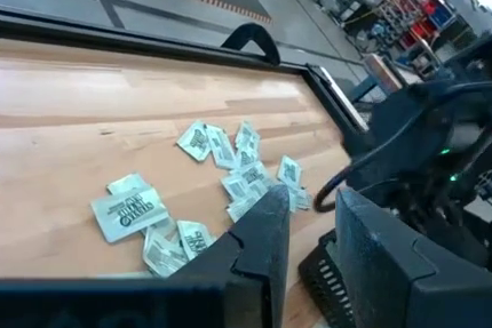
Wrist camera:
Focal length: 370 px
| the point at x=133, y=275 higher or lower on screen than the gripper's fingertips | Lower. |
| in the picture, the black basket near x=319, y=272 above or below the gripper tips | Below. |
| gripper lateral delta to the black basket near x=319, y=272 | Right by 28 mm. |
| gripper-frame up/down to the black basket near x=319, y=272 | Down by 210 mm. |
